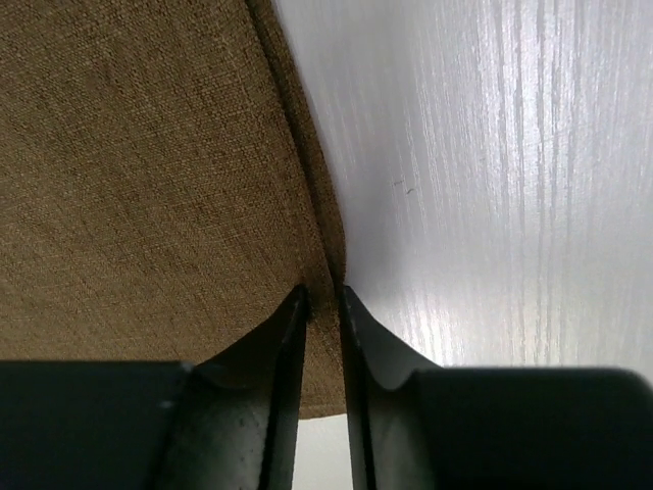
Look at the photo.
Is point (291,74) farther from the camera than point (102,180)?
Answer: No.
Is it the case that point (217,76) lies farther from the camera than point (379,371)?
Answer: Yes.
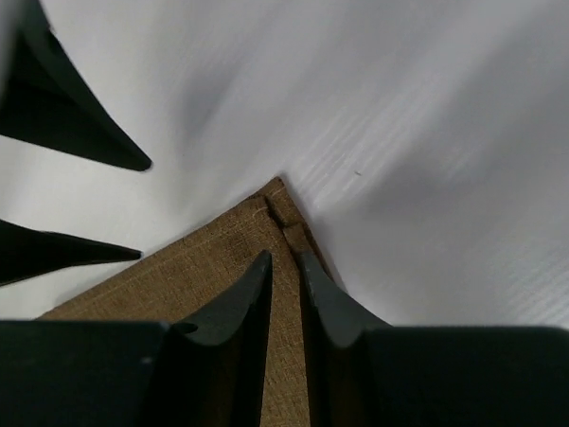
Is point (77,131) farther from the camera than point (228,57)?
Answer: No.
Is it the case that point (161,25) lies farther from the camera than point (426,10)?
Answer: Yes.
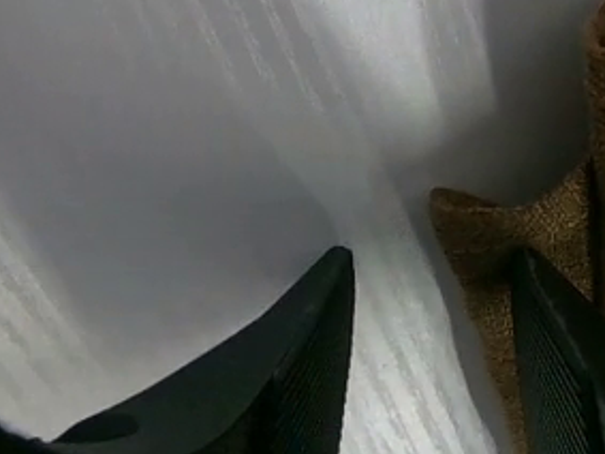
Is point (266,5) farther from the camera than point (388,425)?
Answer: No.
